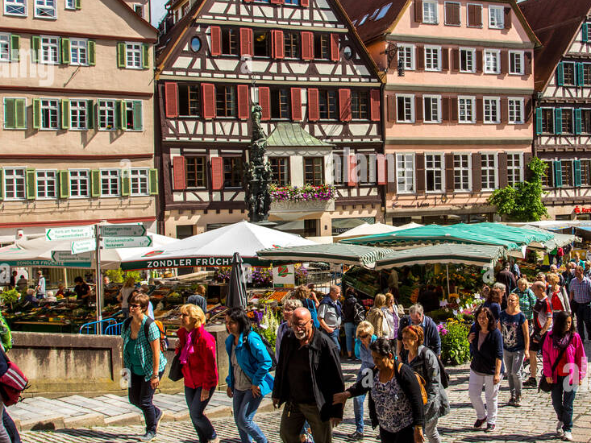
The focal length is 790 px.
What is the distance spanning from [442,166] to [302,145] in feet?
24.6

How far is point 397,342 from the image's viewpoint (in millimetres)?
8647

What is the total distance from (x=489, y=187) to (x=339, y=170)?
8.05 metres

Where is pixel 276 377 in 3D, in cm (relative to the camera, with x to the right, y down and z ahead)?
(-16, 138, 710)

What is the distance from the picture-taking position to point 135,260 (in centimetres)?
1532

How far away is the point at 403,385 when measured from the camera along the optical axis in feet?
21.1

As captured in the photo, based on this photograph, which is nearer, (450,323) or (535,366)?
(535,366)

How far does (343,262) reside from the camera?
15613mm

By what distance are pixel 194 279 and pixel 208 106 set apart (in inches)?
479

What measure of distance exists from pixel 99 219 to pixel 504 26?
820 inches

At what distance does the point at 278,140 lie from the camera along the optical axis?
32.5 metres

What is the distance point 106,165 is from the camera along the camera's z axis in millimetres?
30544

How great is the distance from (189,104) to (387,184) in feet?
30.9

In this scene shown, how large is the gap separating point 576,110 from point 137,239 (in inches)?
1270

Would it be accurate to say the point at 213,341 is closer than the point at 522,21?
Yes

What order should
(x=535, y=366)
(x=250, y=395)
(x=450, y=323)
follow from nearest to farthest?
(x=250, y=395)
(x=535, y=366)
(x=450, y=323)

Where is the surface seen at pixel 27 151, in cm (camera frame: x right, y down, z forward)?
(-952, -251, 2938)

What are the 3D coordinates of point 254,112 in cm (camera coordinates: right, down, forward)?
(-150, -406, 2963)

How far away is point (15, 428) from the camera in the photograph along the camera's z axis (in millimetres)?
7019

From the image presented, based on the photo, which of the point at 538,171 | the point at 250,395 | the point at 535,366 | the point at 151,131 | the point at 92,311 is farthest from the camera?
the point at 538,171

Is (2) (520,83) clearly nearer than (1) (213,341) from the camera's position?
No

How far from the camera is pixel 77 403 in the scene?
1076cm

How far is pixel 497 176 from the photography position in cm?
3745
